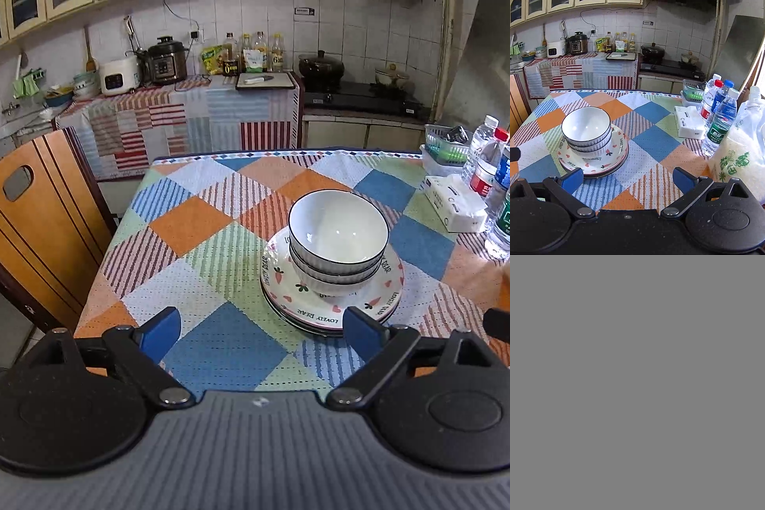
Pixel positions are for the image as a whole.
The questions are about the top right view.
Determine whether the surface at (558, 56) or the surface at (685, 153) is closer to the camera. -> The surface at (685, 153).
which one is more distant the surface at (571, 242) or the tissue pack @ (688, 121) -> The tissue pack @ (688, 121).
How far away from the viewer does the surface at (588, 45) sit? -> 59.8 in.
